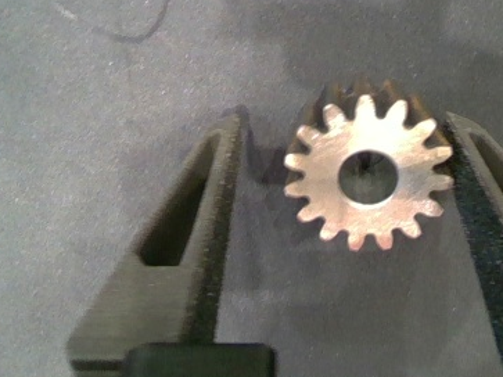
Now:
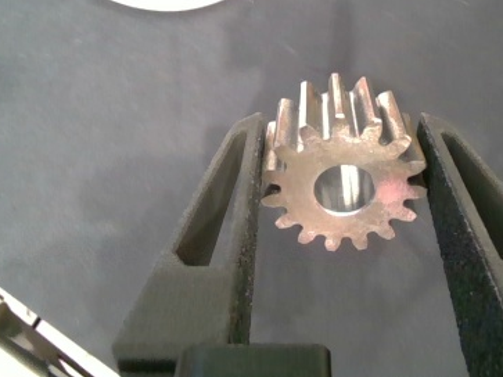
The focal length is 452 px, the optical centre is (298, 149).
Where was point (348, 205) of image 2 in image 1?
moved
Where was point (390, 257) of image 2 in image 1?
[329, 299]
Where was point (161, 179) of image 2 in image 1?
out of view
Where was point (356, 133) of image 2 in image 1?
moved
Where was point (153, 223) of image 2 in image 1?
out of view
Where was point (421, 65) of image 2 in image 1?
out of view
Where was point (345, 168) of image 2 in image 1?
moved
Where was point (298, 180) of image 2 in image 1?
moved
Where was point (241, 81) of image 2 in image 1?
[21, 81]
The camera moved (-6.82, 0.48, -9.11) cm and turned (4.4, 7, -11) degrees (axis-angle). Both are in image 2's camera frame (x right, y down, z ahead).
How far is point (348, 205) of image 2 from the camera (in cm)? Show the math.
In image 1: it moved, so can't triangulate
Depth ≈ 11.6 cm
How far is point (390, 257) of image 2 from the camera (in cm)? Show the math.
In image 1: (329, 299)
Lens distortion: small
Corrected for the turn = (329, 299) rotated by (-4.4, -7, 11) degrees = (241, 337)
Parallax in x = 241 − 390 = -149 px
Pixels from centre = 241 − 298 = -57 px
Depth = (focal length × move right − pixels from centre × move ahead) / parallax = (452 × (-6.82) − (-57) × (-9.11)) / (-149) = (-3082.64 − 519.27) / (-149) = -3601.91 / (-149) = 24.2 cm
